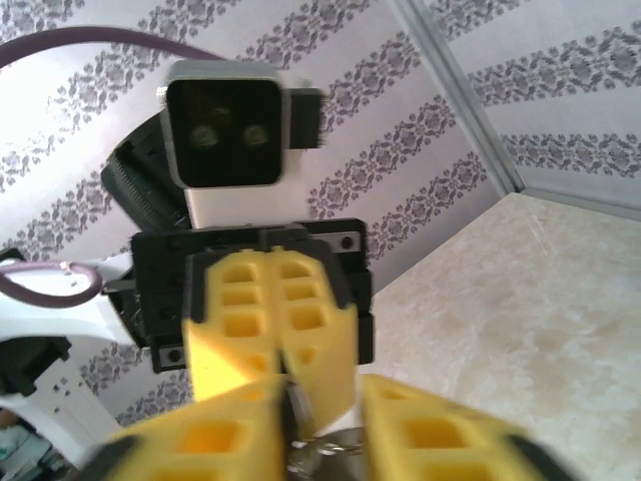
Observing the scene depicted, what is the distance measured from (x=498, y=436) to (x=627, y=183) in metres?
0.628

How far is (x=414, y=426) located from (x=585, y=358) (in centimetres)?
43.0

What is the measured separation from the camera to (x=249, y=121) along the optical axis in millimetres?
142

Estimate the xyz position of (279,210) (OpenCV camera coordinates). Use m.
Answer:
(-0.017, -0.014, 0.168)

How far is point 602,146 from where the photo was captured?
53.6 centimetres

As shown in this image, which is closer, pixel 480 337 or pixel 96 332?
pixel 96 332

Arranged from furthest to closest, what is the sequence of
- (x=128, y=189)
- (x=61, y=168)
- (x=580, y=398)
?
(x=61, y=168) → (x=580, y=398) → (x=128, y=189)

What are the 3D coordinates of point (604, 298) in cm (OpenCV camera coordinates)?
(32.6, 6.1, 44.8)

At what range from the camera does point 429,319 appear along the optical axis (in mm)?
620

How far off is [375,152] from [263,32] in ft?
0.965

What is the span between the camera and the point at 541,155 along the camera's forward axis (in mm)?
675

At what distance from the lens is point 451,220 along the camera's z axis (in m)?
0.828

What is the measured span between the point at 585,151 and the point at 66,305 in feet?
2.188

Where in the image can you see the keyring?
(326, 456)

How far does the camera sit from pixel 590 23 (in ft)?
1.423

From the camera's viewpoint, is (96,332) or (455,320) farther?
(455,320)

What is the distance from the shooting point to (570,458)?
34.1 centimetres

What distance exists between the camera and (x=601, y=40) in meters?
0.435
